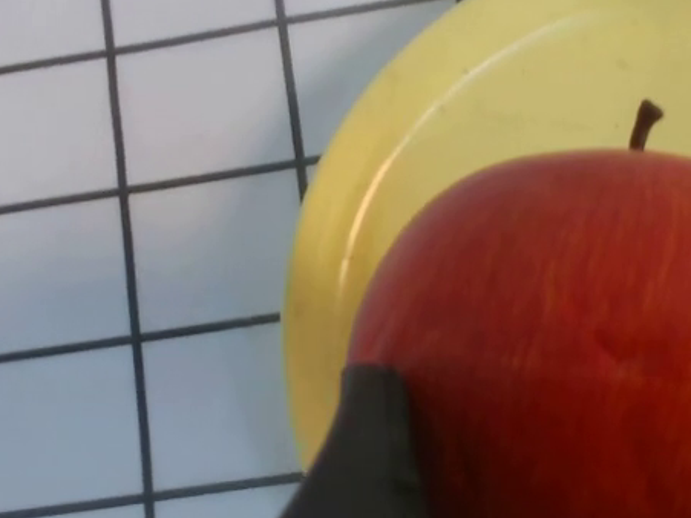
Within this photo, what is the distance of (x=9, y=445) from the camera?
233mm

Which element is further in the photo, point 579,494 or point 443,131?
point 443,131

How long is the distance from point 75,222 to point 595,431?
185 mm

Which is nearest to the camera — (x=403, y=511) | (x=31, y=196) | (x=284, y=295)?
(x=403, y=511)

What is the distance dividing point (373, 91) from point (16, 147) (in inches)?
3.94

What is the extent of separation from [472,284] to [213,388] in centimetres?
14.4

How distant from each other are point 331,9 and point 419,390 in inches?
6.66

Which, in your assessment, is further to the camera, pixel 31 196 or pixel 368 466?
pixel 31 196

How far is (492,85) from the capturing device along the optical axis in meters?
0.233

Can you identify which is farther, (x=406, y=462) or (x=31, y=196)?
(x=31, y=196)

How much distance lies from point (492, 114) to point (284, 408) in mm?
90

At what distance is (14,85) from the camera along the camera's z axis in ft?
0.828

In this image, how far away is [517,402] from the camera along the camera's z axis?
0.291 feet

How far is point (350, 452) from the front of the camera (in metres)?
0.088

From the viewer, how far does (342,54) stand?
9.59 inches

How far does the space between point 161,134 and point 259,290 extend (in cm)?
5.1

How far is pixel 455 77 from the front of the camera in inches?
9.08

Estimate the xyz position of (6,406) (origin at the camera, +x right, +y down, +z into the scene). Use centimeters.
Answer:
(-8.6, 3.8, 23.5)

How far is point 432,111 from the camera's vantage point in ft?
0.760

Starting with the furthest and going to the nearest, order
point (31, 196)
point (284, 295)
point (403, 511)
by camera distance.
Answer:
1. point (31, 196)
2. point (284, 295)
3. point (403, 511)

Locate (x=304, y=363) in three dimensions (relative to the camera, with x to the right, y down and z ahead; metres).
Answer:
(-0.010, 0.024, 0.215)

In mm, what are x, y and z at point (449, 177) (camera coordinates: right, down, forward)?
(26, -20, 231)

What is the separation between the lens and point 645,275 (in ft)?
0.295
